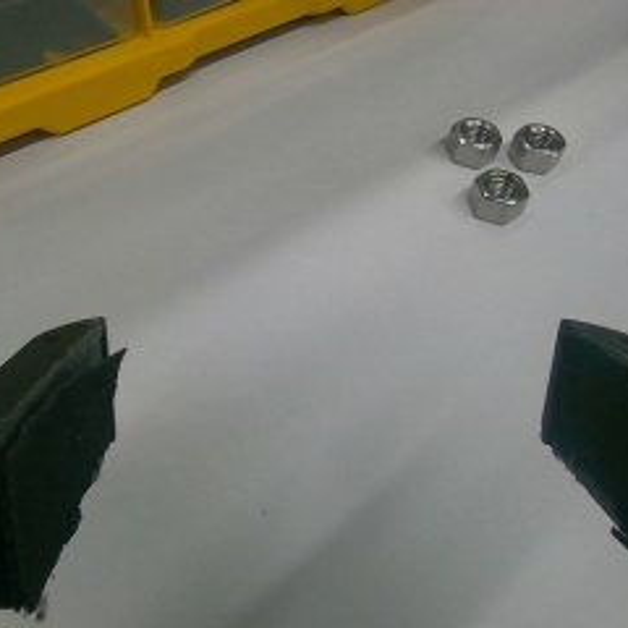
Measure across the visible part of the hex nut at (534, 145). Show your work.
True size: about 2.2 cm
Edge pixels: (520, 131), (553, 164)
Apparent size = sqrt((553 - 520)^2 + (164 - 131)^2) = 47 px
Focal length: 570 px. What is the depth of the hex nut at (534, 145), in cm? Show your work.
Depth = focal length * true size / apparent size = 570 * 2.2 / 47 = 26.7 cm
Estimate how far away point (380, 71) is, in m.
0.308
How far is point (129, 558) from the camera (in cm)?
16.1
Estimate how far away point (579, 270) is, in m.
0.229
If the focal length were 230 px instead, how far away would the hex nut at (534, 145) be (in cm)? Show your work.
Depth = focal length * true size / apparent size = 230 * 2.2 / 47 = 10.8 cm
